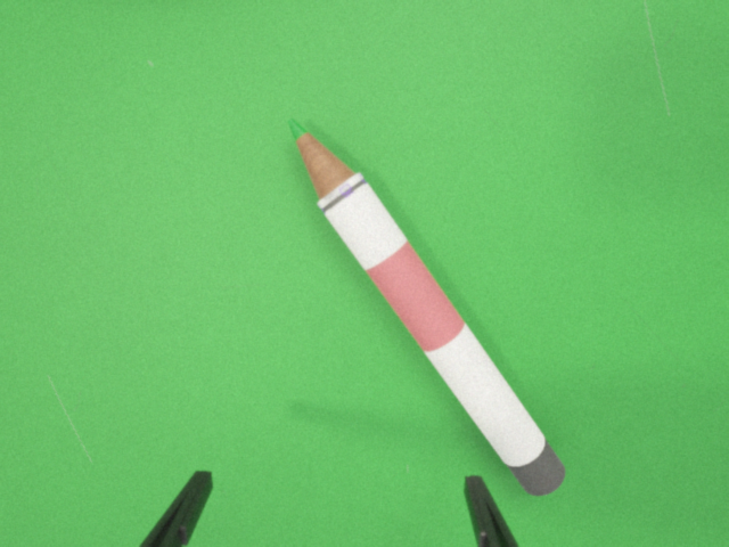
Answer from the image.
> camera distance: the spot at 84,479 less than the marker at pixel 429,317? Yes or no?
No.
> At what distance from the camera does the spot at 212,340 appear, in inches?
Roughly 5.7 in.
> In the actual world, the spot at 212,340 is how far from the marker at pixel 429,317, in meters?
Roughly 0.070 m.
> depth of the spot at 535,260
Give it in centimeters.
Roughly 13.9 cm.
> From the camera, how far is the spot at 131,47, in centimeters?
Roughly 12.9 cm.
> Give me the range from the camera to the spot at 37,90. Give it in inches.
Roughly 5.2 in.
